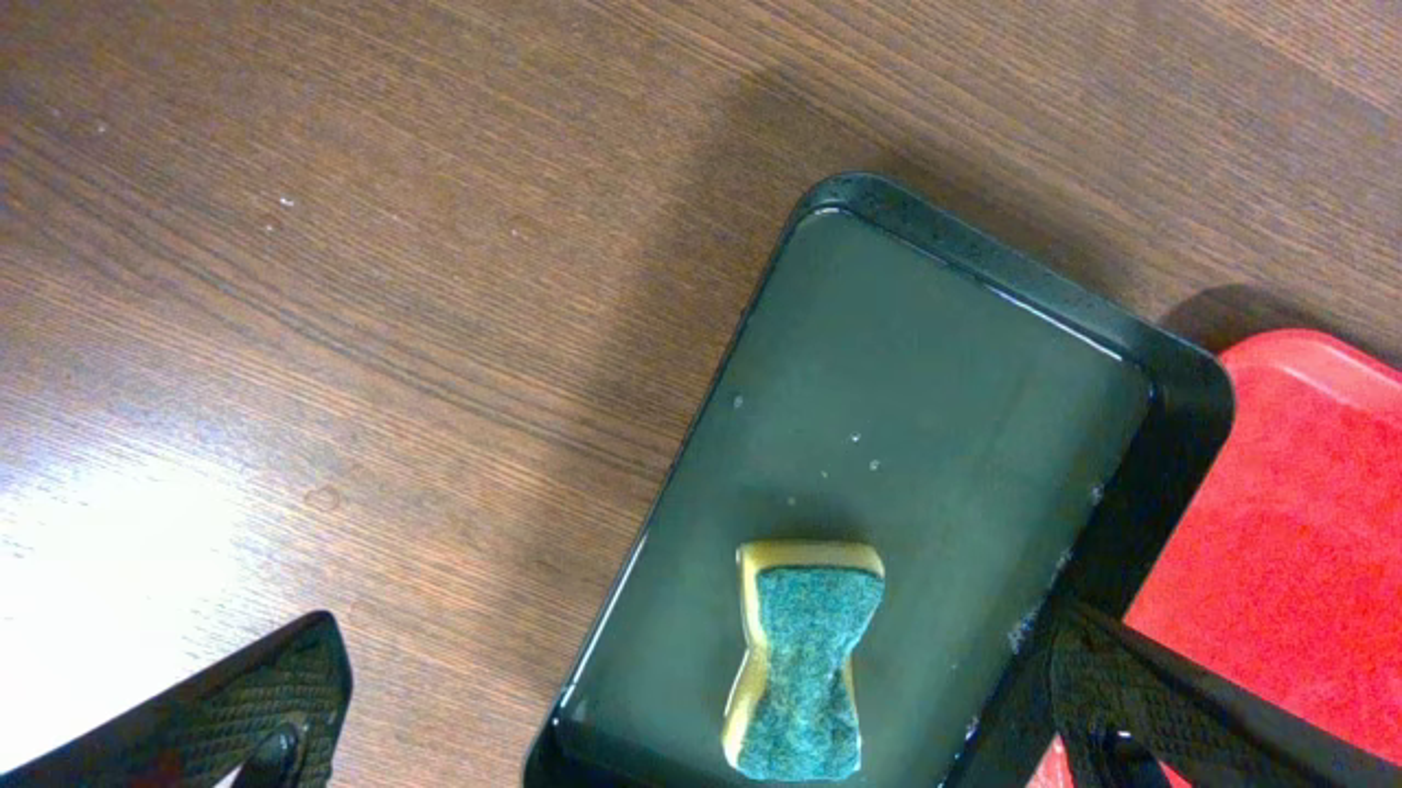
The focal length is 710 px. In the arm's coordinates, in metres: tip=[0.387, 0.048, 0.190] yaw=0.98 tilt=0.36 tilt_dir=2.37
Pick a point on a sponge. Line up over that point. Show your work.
Sponge: pixel (811, 581)
Spot straight below the gripper: (668, 426)
Offset right in the picture ≈ 0.055 m
Offset up in the picture ≈ -0.055 m
Picture right, in the arm's axes = (cos(yaw), sin(yaw)) = (cos(0.98), sin(0.98)) = (0.557, 0.830)
Picture up, in the arm's axes = (-sin(yaw), cos(yaw)) = (-0.830, 0.557)
Move = offset right × picture right + offset up × picture up = 0.055 × (0.557, 0.830) + (-0.055) × (-0.830, 0.557) = (0.076, 0.015) m
Target = tip + move = (0.387, 0.048) + (0.076, 0.015) = (0.463, 0.063) m
Length of the move = √(0.076² + 0.015²) = 0.077 m
Already lined up (within 0.02 m)? 0.077 ≥ 0.02, so no
